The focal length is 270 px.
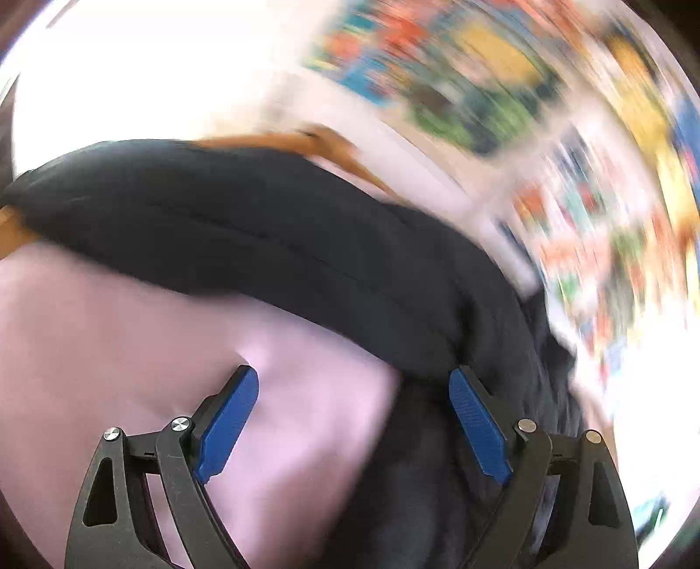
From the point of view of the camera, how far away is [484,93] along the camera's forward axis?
1.143ft

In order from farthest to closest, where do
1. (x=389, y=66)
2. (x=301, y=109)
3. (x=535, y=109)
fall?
1. (x=301, y=109)
2. (x=389, y=66)
3. (x=535, y=109)

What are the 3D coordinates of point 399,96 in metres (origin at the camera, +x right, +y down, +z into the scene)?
(0.100, -0.396, 0.422)

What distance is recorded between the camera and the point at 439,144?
445mm

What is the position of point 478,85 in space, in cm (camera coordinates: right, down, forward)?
(24.3, -39.5, 34.4)

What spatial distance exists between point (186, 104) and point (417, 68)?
30.36 inches

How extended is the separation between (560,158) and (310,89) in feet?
1.809

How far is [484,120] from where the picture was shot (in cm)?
37.9

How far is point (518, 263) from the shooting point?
19.14 inches

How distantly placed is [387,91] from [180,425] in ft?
1.939

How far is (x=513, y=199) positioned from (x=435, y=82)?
0.275m

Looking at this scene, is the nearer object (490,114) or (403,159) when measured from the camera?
(490,114)

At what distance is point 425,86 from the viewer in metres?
0.389

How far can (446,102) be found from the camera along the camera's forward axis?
15.40 inches

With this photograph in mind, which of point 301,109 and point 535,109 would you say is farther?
point 301,109

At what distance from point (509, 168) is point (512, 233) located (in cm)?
13.3

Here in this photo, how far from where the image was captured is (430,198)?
0.511 meters

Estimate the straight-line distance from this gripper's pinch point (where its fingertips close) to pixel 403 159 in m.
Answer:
0.490

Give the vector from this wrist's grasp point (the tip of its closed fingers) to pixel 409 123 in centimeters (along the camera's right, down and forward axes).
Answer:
(12.0, -37.7, 31.5)

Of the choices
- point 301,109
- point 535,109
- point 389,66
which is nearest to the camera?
point 535,109

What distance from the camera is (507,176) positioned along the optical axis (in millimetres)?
415

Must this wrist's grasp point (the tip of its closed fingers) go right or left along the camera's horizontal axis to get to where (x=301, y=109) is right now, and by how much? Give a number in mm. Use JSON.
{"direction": "left", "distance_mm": 111}

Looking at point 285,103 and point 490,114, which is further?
point 285,103

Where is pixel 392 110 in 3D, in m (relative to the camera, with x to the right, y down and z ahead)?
(0.088, -0.374, 0.443)

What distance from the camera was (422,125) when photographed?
0.438 m

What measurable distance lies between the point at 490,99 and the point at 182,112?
3.098 ft
